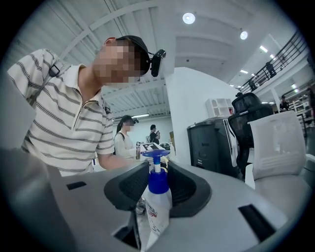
Of the spot at (x=213, y=65) and the spot at (x=188, y=109), the camera is closer to the spot at (x=188, y=109).
Seen from the camera, the spot at (x=156, y=91) lies at a depth of 2.67 meters.
The camera sees the spot at (x=190, y=117) at a depth of 2.16 meters.
The spot at (x=190, y=117) and the spot at (x=195, y=120) sit about 0.19 meters from each other.
In camera coordinates, the spot at (x=195, y=120) has a depth of 2.14 meters.
In the comparison between the spot at (x=195, y=62) and the spot at (x=178, y=129), the closer to the camera is the spot at (x=178, y=129).
distance from the spot at (x=178, y=129) to the spot at (x=213, y=65) is roughly 5.84 meters
